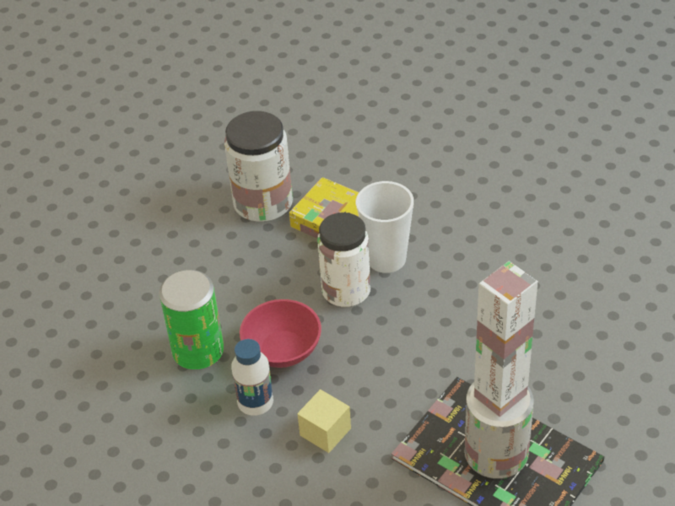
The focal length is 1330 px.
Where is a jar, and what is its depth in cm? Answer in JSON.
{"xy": [258, 165], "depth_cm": 176.6}
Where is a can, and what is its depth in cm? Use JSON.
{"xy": [498, 437], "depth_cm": 147.0}
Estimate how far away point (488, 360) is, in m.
1.41
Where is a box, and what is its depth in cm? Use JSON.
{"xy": [504, 337], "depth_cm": 136.0}
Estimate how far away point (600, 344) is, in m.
1.67
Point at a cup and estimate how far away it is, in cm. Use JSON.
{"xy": [386, 233], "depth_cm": 170.6}
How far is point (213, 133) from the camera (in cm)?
198.1
